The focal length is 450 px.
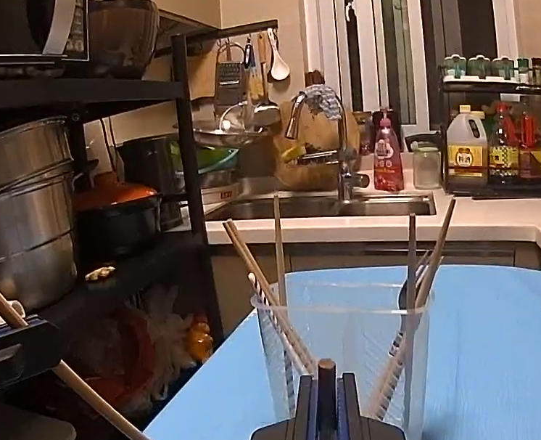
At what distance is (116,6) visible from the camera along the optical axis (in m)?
0.776

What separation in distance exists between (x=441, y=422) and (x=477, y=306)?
283mm

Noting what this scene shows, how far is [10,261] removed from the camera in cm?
65.0

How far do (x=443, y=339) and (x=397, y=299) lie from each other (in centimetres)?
22.8

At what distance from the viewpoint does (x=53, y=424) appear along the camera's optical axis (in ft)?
2.285

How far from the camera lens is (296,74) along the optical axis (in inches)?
61.08

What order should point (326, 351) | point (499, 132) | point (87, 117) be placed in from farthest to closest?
1. point (499, 132)
2. point (87, 117)
3. point (326, 351)

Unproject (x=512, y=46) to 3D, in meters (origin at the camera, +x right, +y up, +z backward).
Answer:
(0.829, 0.653, -1.338)

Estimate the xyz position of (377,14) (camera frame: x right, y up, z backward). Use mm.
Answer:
(373, 782, -1514)

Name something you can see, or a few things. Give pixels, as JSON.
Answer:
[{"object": "cup", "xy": [344, 359]}]

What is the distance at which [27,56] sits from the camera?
55.8 cm

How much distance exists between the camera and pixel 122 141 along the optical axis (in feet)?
4.154

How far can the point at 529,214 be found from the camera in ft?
3.201

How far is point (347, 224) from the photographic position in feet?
3.400

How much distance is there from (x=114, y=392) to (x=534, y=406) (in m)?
0.753

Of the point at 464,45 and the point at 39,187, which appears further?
the point at 464,45

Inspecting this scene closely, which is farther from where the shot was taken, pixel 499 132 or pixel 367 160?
pixel 367 160

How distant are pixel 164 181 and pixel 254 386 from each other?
791mm
